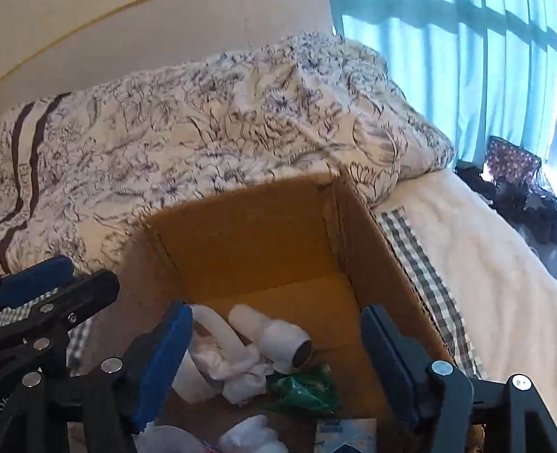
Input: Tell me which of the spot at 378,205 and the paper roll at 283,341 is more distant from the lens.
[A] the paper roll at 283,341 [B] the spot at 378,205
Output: [B]
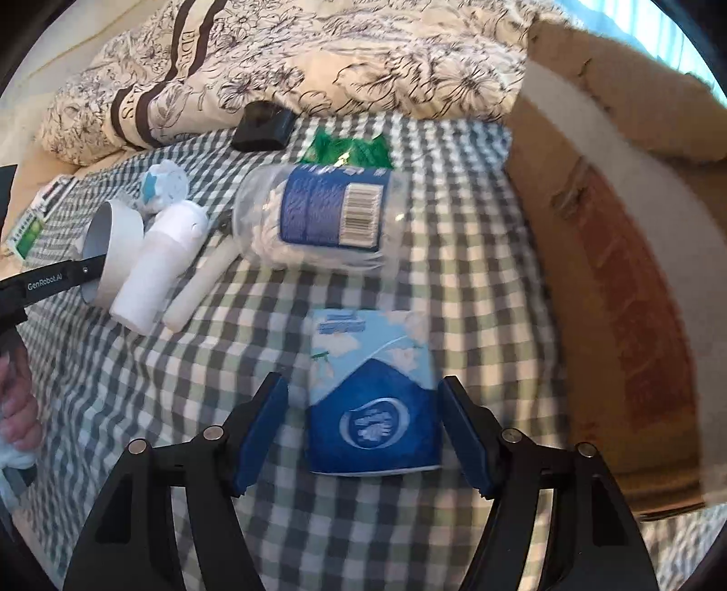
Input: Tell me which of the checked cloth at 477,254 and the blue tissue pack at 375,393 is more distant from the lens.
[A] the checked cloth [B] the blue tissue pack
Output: [A]
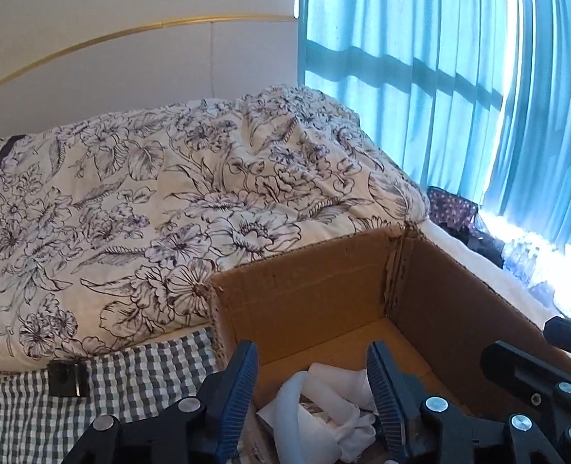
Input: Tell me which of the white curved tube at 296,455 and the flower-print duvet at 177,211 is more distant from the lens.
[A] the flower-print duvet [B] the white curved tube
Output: [A]
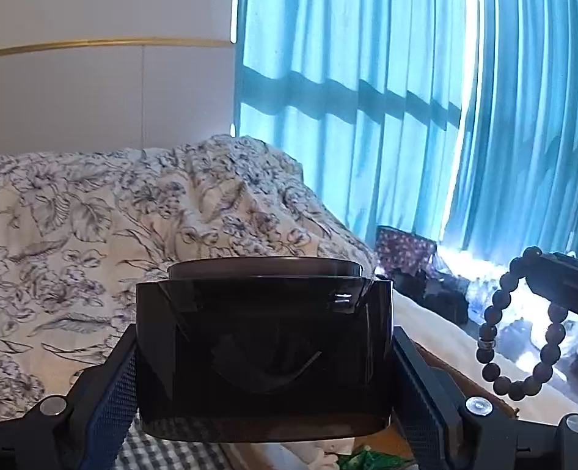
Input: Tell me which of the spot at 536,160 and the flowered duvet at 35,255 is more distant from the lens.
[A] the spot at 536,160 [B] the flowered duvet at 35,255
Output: [A]
